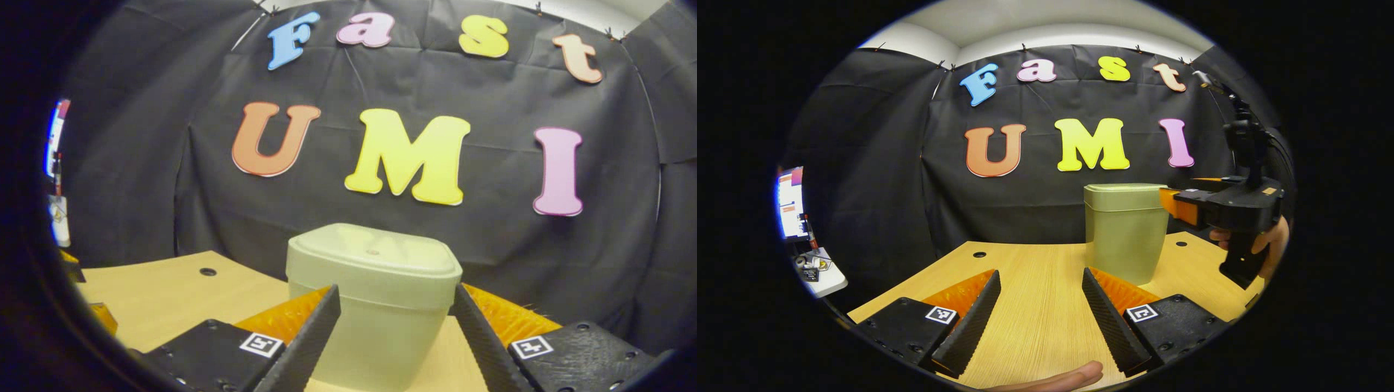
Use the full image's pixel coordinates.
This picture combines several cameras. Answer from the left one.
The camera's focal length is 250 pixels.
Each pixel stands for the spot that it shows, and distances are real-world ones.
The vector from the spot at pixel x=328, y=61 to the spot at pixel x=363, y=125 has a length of 14.4 inches.
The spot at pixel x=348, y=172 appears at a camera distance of 28.4 inches.
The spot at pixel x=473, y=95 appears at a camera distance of 24.5 inches.
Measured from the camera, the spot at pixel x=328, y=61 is 30.9 inches away.
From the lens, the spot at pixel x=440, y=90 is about 26.1 inches away.
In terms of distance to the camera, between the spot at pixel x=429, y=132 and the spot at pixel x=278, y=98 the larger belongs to the spot at pixel x=278, y=98.
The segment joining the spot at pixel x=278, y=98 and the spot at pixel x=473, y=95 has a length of 27.4 inches.
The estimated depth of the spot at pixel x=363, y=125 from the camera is 28.7 inches.
